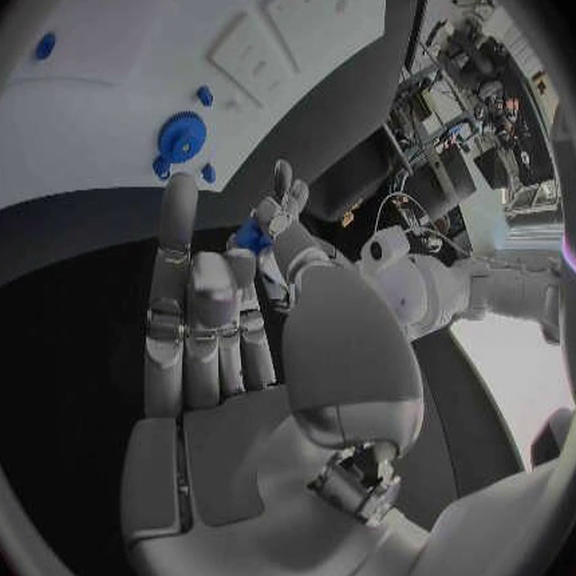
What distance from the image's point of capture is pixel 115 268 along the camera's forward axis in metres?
0.42

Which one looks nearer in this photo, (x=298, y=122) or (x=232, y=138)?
(x=232, y=138)

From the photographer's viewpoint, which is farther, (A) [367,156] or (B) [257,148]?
(A) [367,156]

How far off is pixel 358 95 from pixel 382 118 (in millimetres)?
247

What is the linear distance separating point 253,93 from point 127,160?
0.17m

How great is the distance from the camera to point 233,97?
166 millimetres

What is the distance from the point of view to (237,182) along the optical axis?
14.04 inches

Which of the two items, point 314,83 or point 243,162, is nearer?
point 314,83

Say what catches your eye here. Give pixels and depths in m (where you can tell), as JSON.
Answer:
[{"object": "board", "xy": [79, 123]}, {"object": "blue gear", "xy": [182, 138], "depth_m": 0.153}]

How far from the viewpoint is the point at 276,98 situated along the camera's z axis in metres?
0.21

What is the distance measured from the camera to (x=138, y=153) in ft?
0.45

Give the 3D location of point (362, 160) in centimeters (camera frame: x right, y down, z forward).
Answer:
(53.8, -72.3, 110.3)

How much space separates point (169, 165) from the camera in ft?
0.57

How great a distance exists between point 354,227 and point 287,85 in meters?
2.44

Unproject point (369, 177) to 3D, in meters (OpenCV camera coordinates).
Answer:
(0.587, -0.627, 1.128)

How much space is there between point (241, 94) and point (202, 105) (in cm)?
5.2

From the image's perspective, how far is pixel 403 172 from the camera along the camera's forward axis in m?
0.95

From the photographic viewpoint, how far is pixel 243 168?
1.056 ft
